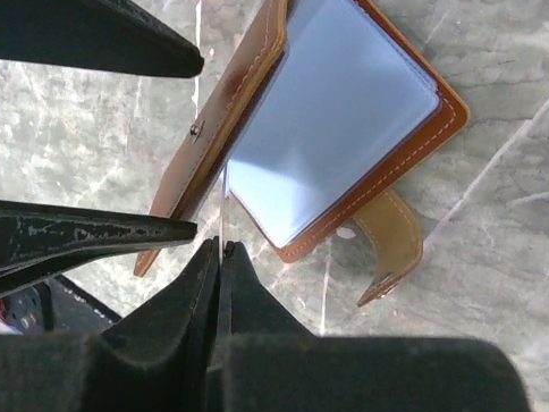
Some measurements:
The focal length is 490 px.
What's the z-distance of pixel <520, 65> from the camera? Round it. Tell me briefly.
The distance from the camera to pixel <520, 65> is 15 centimetres.
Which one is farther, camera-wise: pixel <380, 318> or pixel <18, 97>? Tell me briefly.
Comparing pixel <380, 318> with pixel <18, 97>, the object at greater depth is pixel <18, 97>.
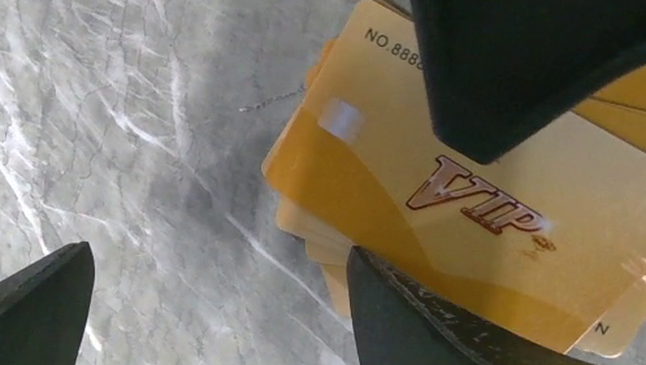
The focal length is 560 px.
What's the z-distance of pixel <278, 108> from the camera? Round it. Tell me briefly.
The distance from the camera to pixel <278, 108> is 15 centimetres.
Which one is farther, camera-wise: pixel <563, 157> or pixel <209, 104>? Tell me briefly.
Comparing pixel <563, 157> with pixel <209, 104>, the object at greater depth is pixel <209, 104>.
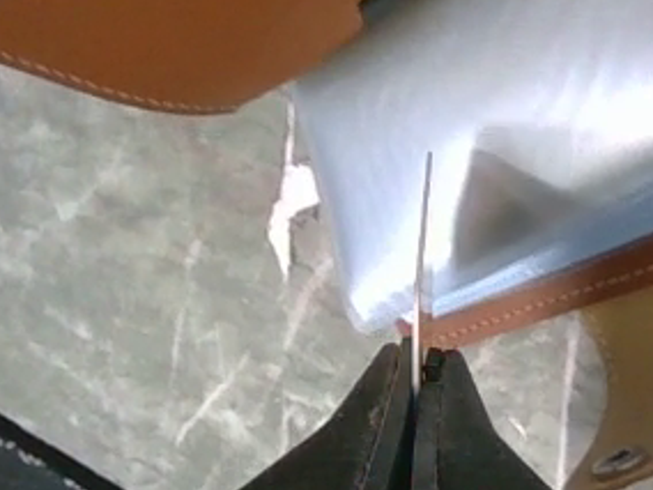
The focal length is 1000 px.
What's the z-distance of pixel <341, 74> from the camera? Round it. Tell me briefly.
The distance from the camera to pixel <341, 74> is 19 centimetres.
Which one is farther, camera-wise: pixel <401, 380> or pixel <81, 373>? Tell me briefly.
Comparing pixel <401, 380> with pixel <81, 373>, the object at greater depth is pixel <81, 373>.
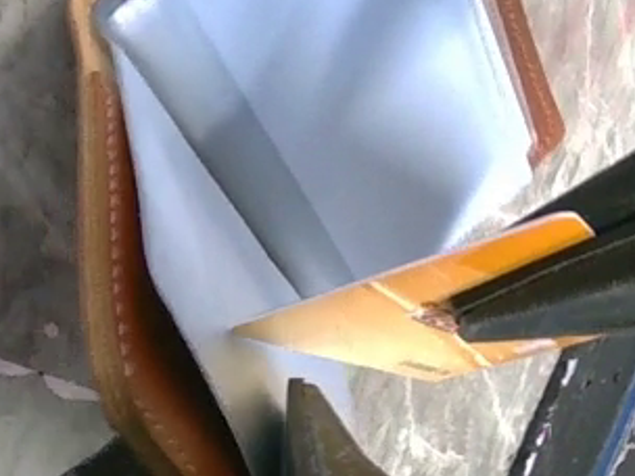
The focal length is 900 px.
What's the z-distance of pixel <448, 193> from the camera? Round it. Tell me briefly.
The distance from the camera to pixel <448, 193> is 20 centimetres.
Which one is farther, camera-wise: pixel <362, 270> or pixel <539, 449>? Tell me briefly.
Comparing pixel <362, 270> with pixel <539, 449>, the object at greater depth is pixel <539, 449>.
